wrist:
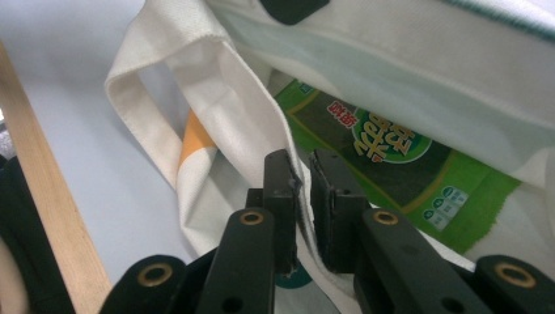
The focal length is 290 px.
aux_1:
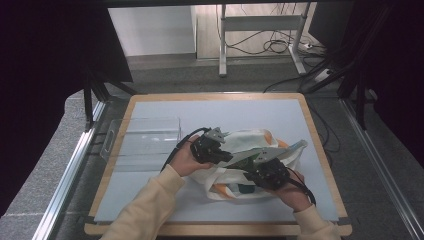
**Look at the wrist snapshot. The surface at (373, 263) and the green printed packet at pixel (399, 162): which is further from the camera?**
the green printed packet at pixel (399, 162)

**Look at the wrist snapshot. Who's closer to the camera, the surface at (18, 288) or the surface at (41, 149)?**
the surface at (41, 149)

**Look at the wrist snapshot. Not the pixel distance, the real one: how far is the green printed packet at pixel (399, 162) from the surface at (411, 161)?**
0.7 cm

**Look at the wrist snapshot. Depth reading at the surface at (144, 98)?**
18.3 cm

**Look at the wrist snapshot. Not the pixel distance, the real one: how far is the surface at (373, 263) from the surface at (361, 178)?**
10.8 cm

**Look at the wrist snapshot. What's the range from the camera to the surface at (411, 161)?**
16.7 cm

